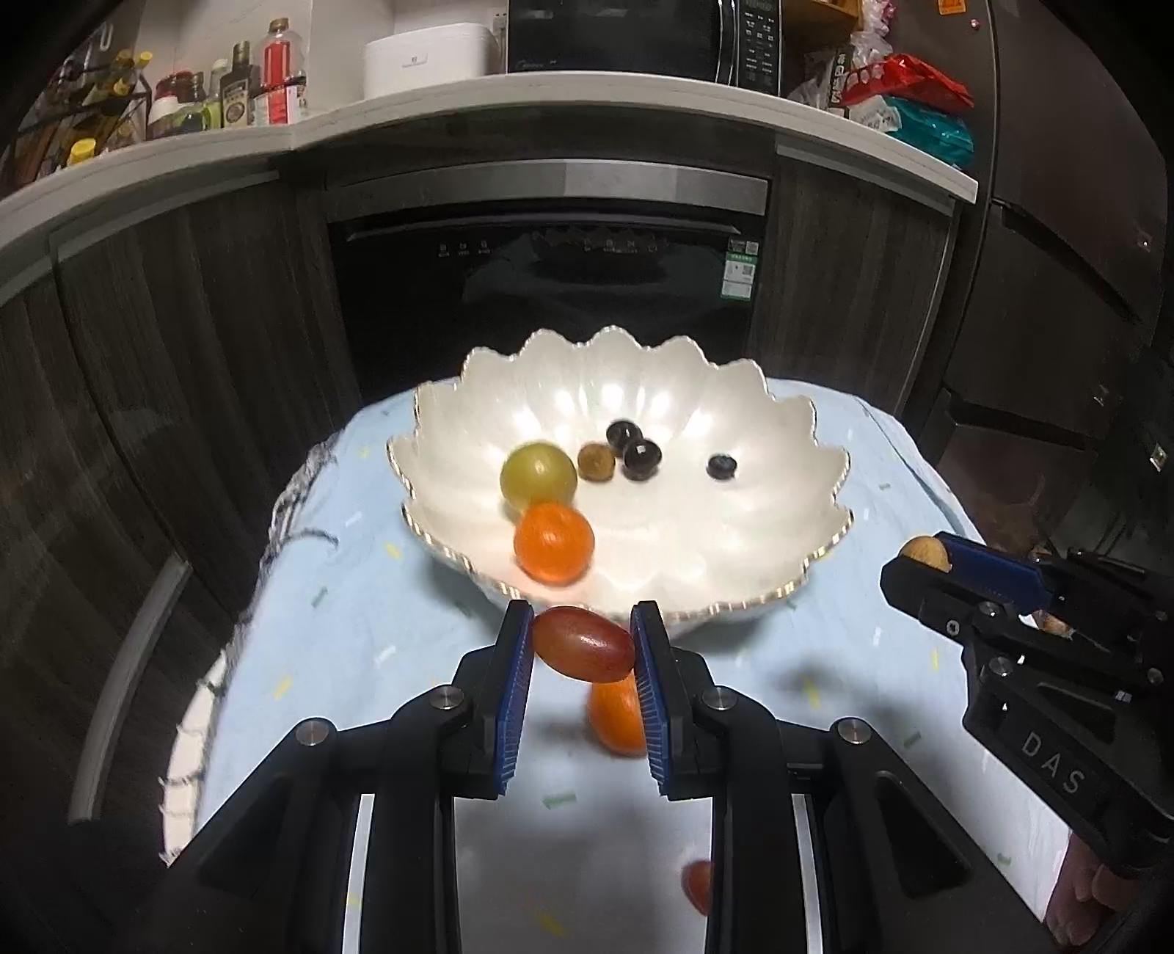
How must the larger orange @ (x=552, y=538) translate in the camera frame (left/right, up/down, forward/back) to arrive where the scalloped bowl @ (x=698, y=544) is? right 8.9 cm, down 0.8 cm, forward 3.9 cm
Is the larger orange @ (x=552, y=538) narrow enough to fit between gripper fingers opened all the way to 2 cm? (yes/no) no
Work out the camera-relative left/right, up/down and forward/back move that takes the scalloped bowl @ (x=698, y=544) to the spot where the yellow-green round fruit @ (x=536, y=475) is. left 10.0 cm, up 4.2 cm, back 1.4 cm
